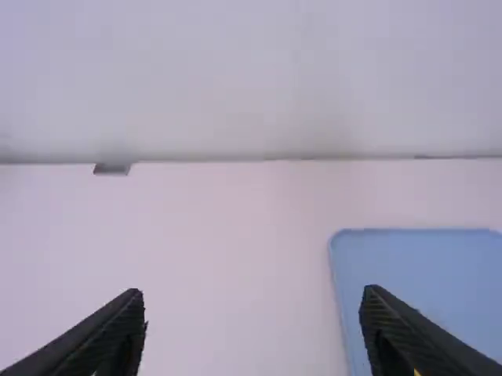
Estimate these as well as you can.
how far do I still have to push forward to be even with the blue tray at (445, 272)
Report lengths in cm. Just the number.
26
Is the blue tray at (445, 272) to the gripper's left or to its right?
right
